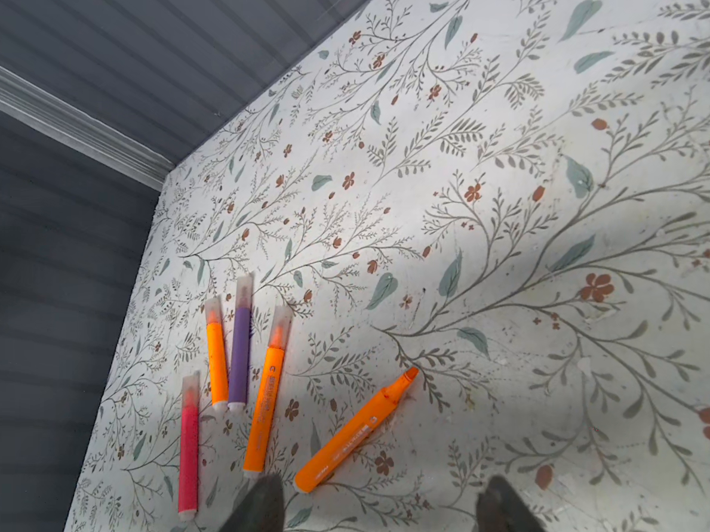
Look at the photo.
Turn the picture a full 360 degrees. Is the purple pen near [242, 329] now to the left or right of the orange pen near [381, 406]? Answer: left
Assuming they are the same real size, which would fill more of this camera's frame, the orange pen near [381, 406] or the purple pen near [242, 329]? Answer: the orange pen
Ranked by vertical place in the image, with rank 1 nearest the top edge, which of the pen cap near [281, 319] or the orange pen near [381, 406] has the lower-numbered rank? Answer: the pen cap
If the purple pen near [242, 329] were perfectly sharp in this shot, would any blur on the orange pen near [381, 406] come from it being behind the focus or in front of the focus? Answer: in front of the focus
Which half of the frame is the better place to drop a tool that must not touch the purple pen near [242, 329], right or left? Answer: right
